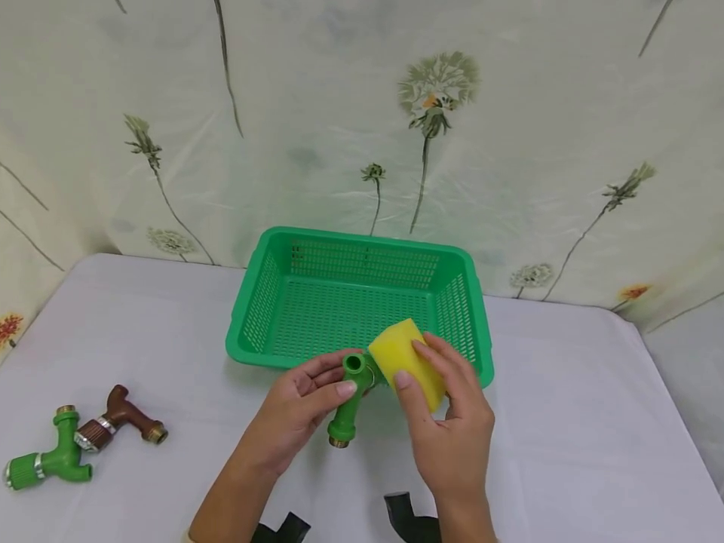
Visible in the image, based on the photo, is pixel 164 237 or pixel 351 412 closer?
pixel 351 412

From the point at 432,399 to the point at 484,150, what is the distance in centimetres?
33.2

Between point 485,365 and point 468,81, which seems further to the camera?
point 485,365

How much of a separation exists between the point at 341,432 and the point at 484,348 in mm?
248

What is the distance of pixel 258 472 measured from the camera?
33.1 cm

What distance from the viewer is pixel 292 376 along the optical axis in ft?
1.247

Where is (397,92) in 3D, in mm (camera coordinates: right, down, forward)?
(40, -222, 424)

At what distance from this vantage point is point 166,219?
0.561 metres

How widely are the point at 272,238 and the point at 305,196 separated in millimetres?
93

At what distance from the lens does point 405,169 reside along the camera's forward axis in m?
0.510

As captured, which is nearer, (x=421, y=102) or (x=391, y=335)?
(x=391, y=335)

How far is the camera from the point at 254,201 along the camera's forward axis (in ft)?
1.834

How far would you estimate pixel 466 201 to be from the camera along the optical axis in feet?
1.770

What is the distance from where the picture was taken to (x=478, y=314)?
54.5cm

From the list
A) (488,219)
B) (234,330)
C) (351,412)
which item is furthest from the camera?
(488,219)

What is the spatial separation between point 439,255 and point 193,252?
423 mm

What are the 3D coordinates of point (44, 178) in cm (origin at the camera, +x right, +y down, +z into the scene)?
(-44.6, -14.5, 49.1)

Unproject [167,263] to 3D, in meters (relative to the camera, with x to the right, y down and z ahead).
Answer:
(-0.357, -0.016, 0.658)

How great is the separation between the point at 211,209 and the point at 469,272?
41.1 centimetres

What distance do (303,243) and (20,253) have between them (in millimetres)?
406

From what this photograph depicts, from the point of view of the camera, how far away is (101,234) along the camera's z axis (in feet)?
1.977

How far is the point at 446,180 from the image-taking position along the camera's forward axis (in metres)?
0.517

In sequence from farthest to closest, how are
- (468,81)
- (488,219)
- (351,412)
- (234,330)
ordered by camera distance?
1. (488,219)
2. (234,330)
3. (468,81)
4. (351,412)
